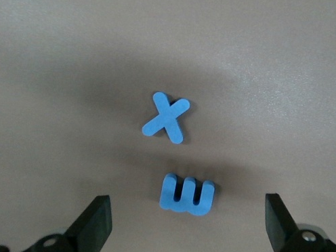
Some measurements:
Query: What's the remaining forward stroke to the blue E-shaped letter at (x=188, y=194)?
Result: About 2.1 cm
